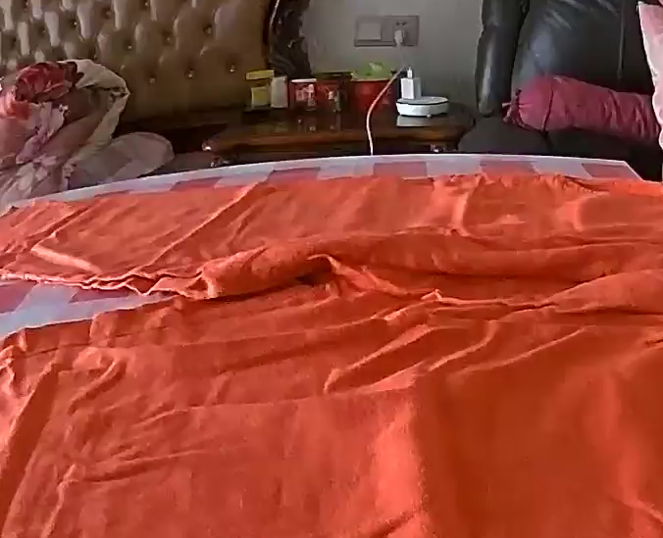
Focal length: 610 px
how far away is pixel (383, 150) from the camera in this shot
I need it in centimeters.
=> 129.5 centimeters
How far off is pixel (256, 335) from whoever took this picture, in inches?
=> 13.2 inches
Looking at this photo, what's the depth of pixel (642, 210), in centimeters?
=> 43.4 centimeters
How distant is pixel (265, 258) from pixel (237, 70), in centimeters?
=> 140.1 centimeters
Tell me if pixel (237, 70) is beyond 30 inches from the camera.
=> Yep
